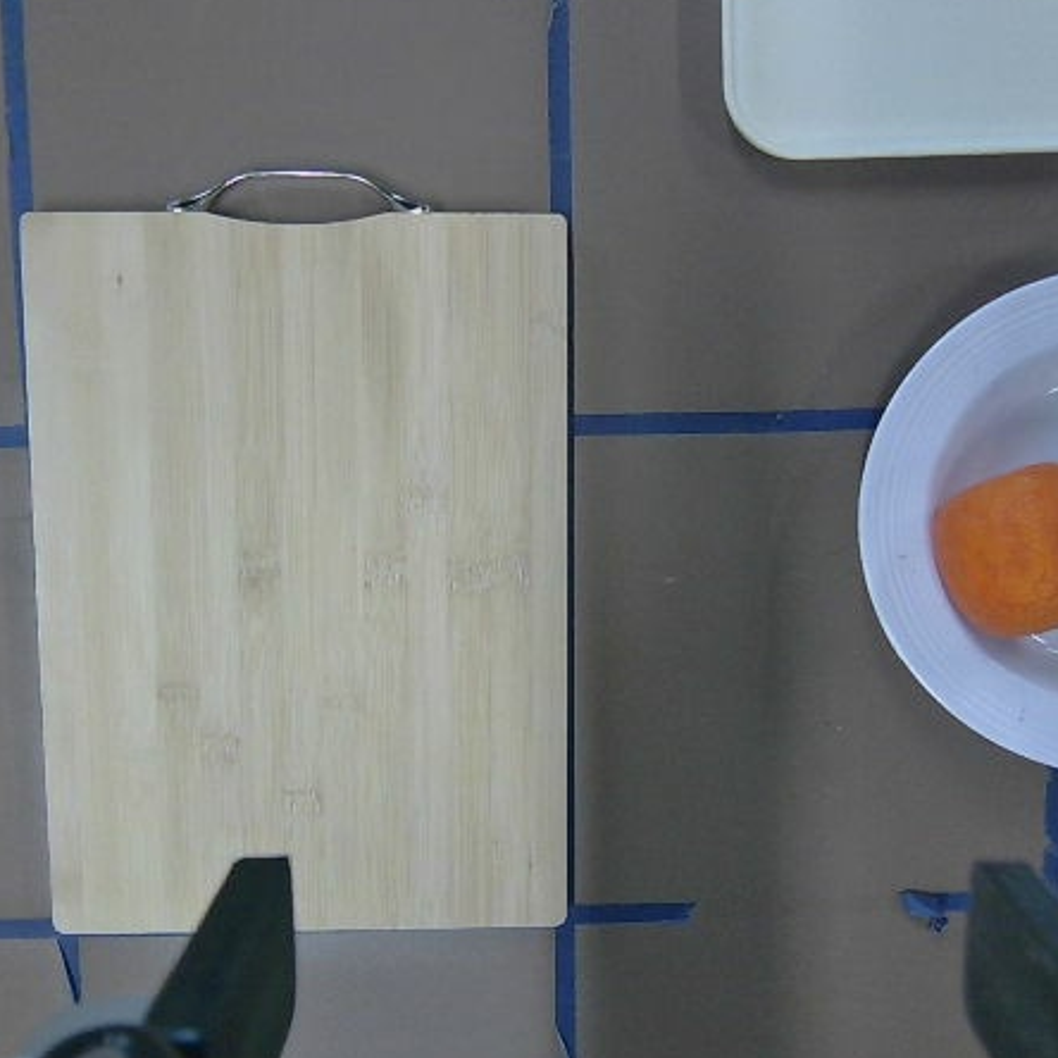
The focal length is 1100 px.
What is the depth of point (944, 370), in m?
0.499
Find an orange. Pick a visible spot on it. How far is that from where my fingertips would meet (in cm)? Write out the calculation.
Where the fingertips would meet: at (620, 898), depth ≈ 16.0 cm
Orange: at (1030, 539), depth ≈ 49.7 cm
Ahead = object depth - fingertip depth = 49.7 - 16.0 = 33.7 cm
Right of the fingertips ≈ 21.0 cm
Down from the fingertips ≈ -4.1 cm
Total distance = √(ahead² + right² + down²) = √(33.7² + 21.0² + (-4.1)²) = 39.9 cm
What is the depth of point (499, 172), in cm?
50.4
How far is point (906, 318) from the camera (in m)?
0.520
